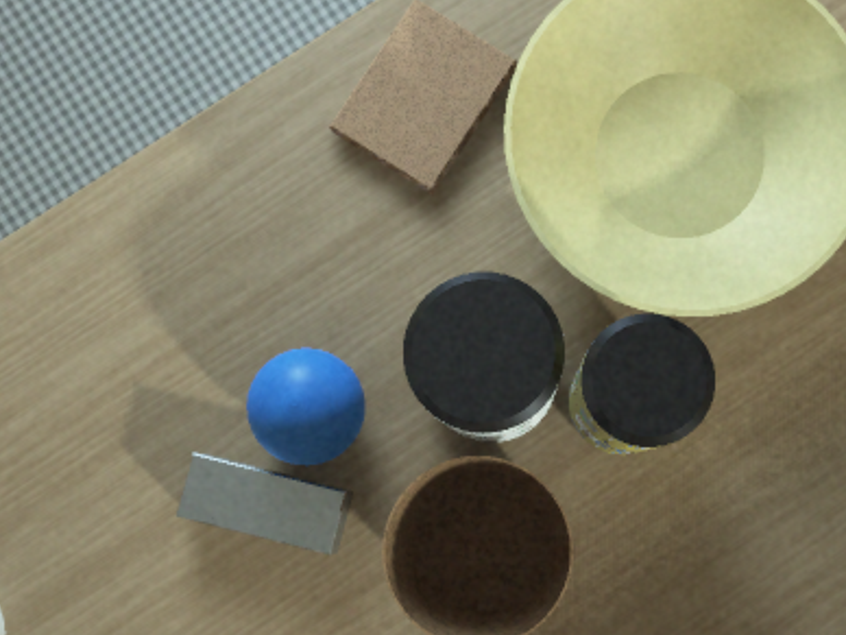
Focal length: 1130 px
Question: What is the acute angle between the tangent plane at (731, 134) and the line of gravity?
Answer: 90°.

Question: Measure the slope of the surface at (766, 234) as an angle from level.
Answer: 38°.

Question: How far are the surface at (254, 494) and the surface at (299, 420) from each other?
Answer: 55 millimetres.

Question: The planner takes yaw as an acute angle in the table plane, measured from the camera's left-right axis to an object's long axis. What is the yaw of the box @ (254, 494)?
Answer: 14°.

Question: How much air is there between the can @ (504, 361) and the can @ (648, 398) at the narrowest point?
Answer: 7 millimetres.

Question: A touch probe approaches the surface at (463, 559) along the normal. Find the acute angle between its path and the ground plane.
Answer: 90°.

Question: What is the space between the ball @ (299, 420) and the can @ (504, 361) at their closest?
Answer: 30 millimetres.

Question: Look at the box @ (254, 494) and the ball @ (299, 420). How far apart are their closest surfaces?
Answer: 7 millimetres.

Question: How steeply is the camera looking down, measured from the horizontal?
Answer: 80°.

